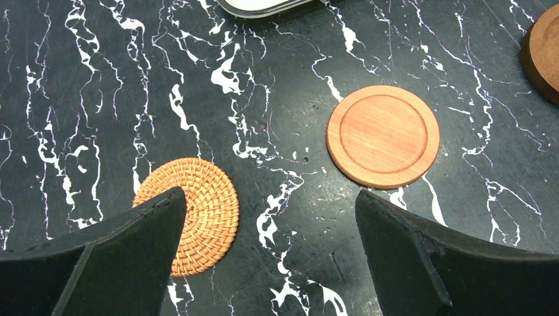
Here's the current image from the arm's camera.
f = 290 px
Suppose a robot drags the ringed coaster at column 383, row 134 a little to the right. Relative to the image, is that toward the centre or away from the centre?
Answer: Away from the centre
Which side should I shove the ringed coaster at column 383, row 134 from, right or left, so it slides out of the frame across the closer side edge?
Answer: Left
